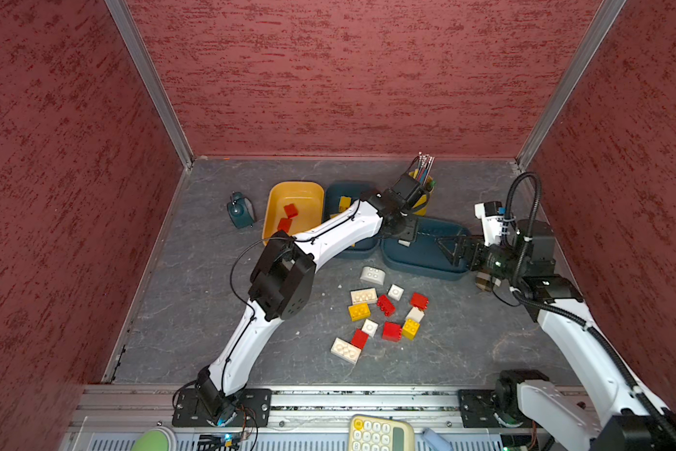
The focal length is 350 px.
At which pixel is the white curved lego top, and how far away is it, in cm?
(369, 273), 94.4 cm
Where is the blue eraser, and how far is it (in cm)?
(436, 441), 69.5 cm
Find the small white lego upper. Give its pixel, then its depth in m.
(394, 291), 0.927 m
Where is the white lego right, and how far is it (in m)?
(415, 313), 0.883 m
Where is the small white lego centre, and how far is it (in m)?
(369, 326), 0.863 m
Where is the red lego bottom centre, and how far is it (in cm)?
(359, 339), 84.0 cm
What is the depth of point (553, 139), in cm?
112.9
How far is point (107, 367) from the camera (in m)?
0.85
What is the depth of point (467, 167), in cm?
124.1
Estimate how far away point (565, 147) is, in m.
1.07
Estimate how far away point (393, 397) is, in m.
0.78
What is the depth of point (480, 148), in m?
1.26
